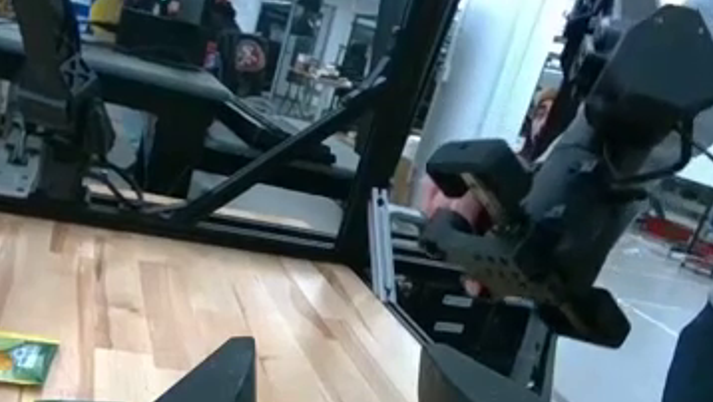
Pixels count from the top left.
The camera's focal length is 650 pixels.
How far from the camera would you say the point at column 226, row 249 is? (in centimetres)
Somewhere near 75.9cm.
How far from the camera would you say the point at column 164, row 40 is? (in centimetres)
Somewhere near 127.7cm.
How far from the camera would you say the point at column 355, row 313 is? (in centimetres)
Somewhere near 69.2cm.
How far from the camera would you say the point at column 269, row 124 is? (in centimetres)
Somewhere near 100.7cm.
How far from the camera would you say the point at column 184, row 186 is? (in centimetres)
Somewhere near 112.0cm.
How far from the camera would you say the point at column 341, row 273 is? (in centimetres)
Somewhere near 79.9cm.
